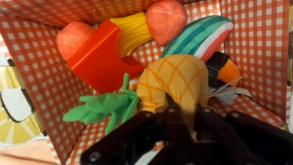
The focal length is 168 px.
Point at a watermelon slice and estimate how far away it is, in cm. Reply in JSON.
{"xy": [196, 36], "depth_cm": 18.8}
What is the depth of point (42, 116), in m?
0.179
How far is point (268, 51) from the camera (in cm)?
16.9
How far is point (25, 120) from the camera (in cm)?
16.9
